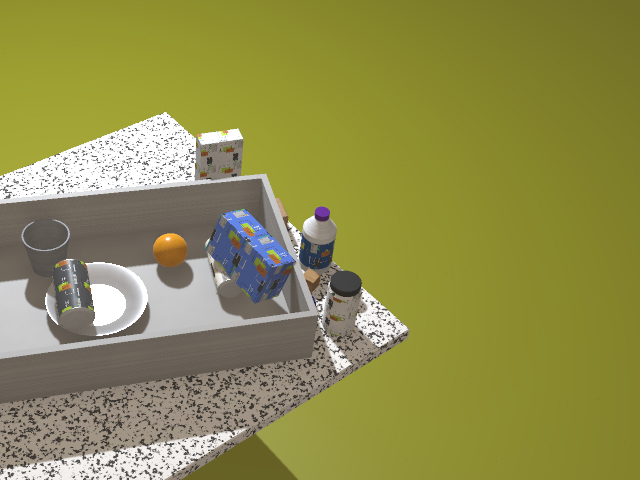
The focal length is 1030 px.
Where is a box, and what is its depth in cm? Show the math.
Pixel: (250, 255)
Opposite edges: (217, 222), (281, 288)
Size in pixels = √((281 − 217)² + (288 − 222)²) = 92 px
Actual size ≈ 17.8 cm
Distance from the camera = focal length × actual size / size in pixels = 1030 × 17.8 / 92 = 199.3 cm
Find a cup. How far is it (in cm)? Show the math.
Pixel: (45, 240)
Opposite edges: (46, 219), (46, 276)
Size in pixels = 276 − 219 = 57 px
Actual size ≈ 11.2 cm
Distance from the camera = focal length × actual size / size in pixels = 1030 × 11.2 / 57 = 202.4 cm
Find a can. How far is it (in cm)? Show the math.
Pixel: (73, 294)
Opposite edges: (68, 259), (78, 328)
Size in pixels = √((78 − 68)² + (328 − 259)²) = 70 px
Actual size ≈ 13.2 cm
Distance from the camera = focal length × actual size / size in pixels = 1030 × 13.2 / 70 = 194.2 cm
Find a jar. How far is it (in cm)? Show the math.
Pixel: (342, 303)
Opposite edges: (326, 300), (358, 306)
Size in pixels = √((358 − 326)² + (306 − 300)²) = 33 px
Actual size ≈ 6.0 cm
Distance from the camera = focal length × actual size / size in pixels = 1030 × 6.0 / 33 = 187.3 cm
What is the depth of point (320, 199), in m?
3.459
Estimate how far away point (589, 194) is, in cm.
364.1
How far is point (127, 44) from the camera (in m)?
3.989
